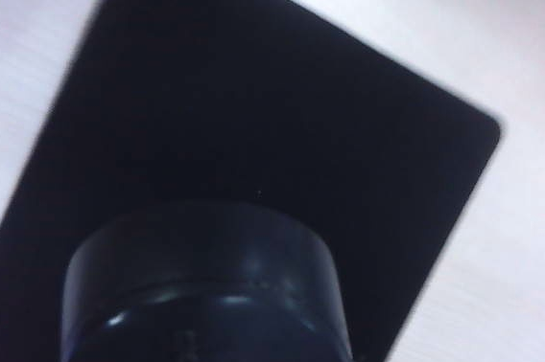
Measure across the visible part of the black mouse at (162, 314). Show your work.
True span ≈ 5.8 cm
Edge pixels: (62, 314), (343, 314)
Span in the image = 343 - 62 = 281 px
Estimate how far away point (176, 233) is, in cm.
8.6
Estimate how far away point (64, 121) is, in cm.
16.9
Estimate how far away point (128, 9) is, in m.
0.167
